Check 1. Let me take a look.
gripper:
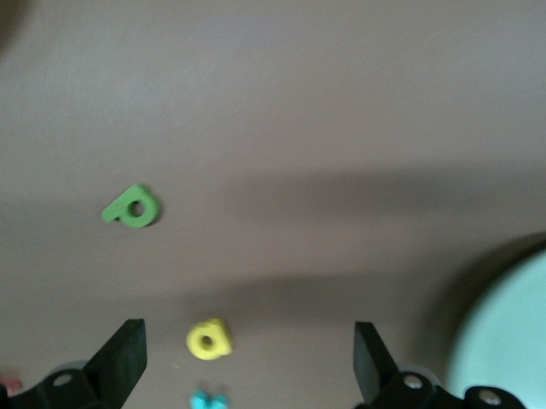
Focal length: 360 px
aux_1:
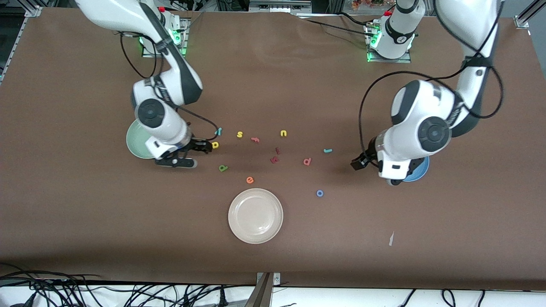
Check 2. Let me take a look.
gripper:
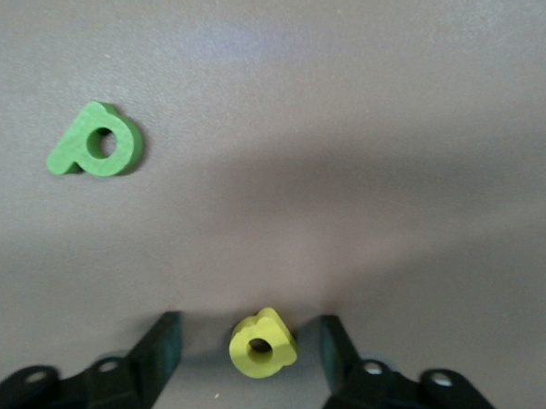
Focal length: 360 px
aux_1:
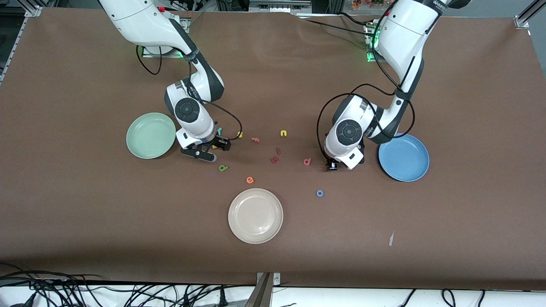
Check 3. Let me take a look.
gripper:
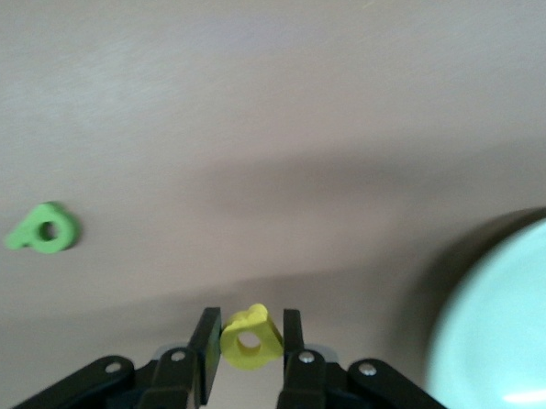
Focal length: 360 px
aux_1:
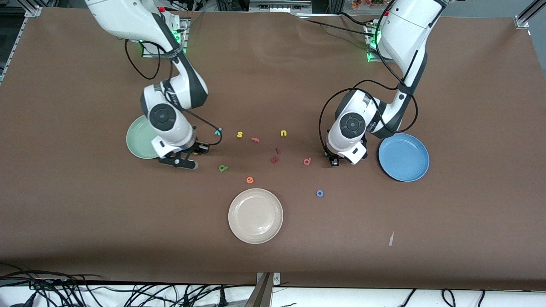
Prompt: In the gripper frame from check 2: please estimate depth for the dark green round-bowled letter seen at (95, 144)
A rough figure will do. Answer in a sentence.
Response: Looking through the camera, the dark green round-bowled letter seen at (95, 144) is about 14 cm away.

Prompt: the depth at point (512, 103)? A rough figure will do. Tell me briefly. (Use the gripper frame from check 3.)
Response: The depth at point (512, 103) is 19 cm.

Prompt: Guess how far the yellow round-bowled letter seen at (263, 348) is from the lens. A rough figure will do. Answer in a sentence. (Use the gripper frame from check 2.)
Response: The depth at the yellow round-bowled letter seen at (263, 348) is 15 cm.

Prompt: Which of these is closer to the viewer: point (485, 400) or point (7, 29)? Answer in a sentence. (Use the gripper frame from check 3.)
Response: The nearer to the camera, of point (485, 400) and point (7, 29), is point (7, 29).

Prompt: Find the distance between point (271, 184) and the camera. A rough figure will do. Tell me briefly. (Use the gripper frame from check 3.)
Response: The camera is separated from point (271, 184) by 19 cm.

